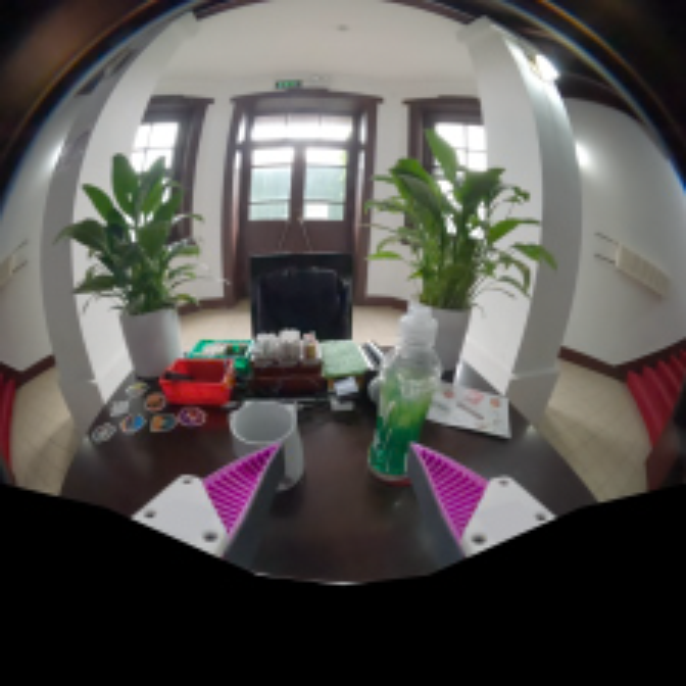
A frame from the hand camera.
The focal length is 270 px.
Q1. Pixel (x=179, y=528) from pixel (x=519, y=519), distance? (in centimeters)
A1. ~11.1 centimeters

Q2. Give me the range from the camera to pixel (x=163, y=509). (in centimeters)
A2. ~6.1 centimeters

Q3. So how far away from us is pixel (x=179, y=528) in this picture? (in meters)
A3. ~0.055 meters

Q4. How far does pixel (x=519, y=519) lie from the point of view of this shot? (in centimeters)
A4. ~5.8 centimeters

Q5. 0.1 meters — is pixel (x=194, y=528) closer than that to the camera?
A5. yes

